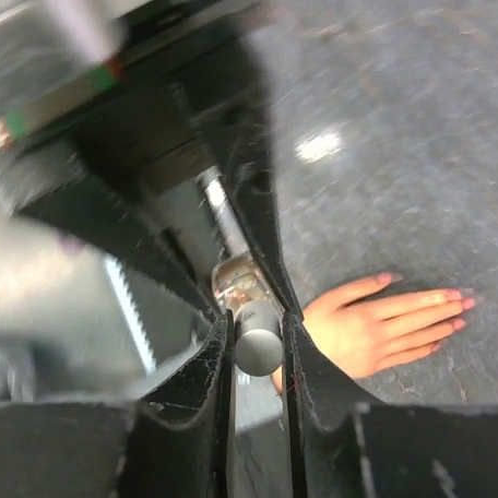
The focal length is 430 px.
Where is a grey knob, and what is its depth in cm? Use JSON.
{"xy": [258, 324], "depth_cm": 12.7}
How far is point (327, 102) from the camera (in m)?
0.408
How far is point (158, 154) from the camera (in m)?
0.139
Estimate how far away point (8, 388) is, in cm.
45.4
